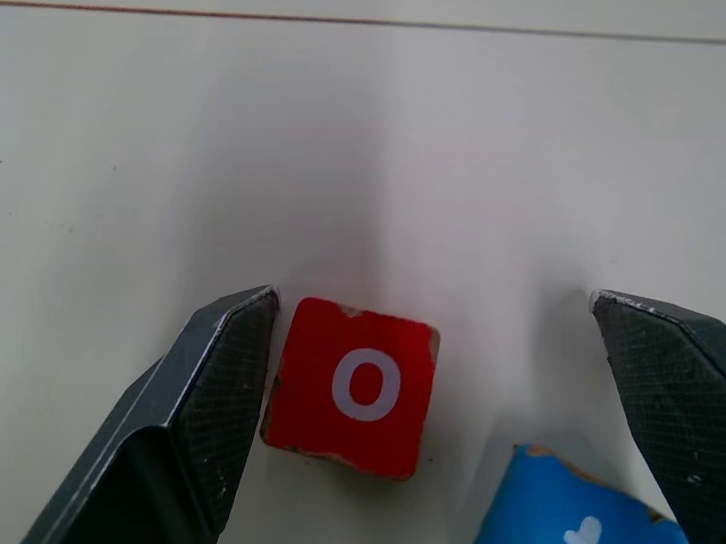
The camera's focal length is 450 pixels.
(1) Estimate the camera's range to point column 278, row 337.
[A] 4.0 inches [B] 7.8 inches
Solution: [A] 4.0 inches
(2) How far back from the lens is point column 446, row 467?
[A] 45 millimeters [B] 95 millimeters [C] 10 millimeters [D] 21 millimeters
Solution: [B] 95 millimeters
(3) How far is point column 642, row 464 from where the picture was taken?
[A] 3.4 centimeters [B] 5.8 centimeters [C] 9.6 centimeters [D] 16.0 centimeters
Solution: [C] 9.6 centimeters
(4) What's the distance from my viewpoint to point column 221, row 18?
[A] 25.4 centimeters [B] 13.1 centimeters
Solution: [B] 13.1 centimeters
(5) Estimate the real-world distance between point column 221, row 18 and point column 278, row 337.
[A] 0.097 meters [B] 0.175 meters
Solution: [A] 0.097 meters
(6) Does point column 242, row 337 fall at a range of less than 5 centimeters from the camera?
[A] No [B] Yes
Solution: [A] No
